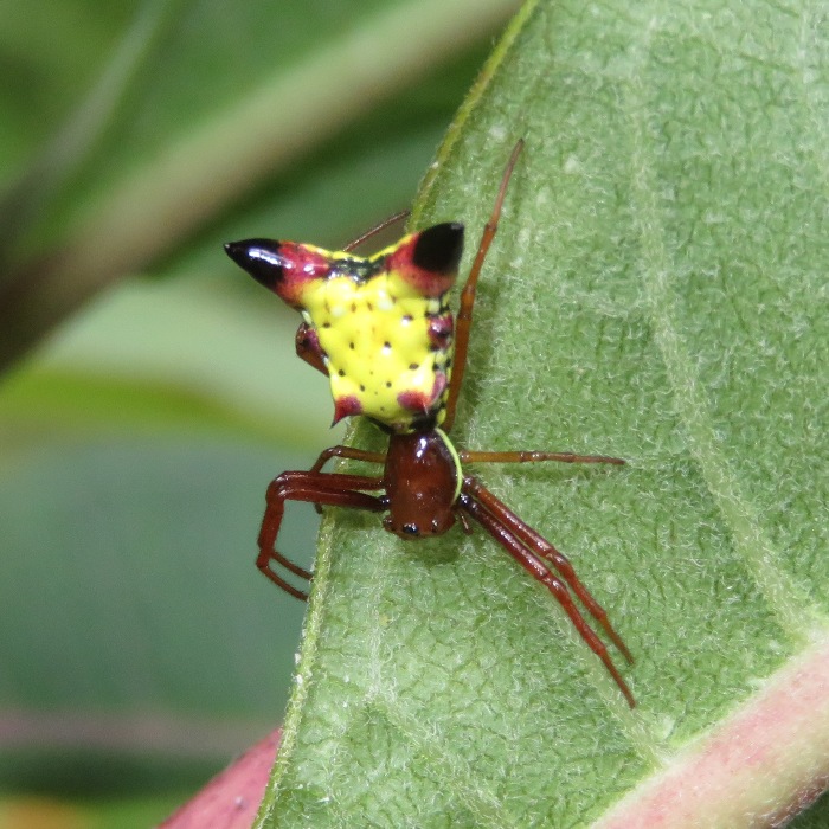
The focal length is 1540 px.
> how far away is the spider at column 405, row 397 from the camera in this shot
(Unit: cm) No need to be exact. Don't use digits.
Four centimetres.
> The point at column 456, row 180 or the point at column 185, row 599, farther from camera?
The point at column 185, row 599.
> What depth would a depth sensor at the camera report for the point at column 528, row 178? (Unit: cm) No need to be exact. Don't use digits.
Three centimetres.
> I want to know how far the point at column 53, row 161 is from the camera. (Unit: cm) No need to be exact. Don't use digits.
Five centimetres.
